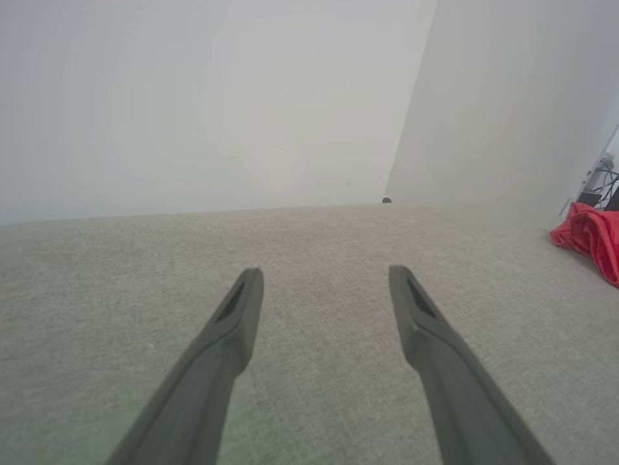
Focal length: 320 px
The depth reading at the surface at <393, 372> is 0.16 meters.
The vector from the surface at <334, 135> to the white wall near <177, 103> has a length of 0.25 meters.
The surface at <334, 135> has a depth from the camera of 0.55 meters.
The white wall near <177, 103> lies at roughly 0.43 meters from the camera.
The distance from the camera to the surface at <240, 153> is 0.50 meters.
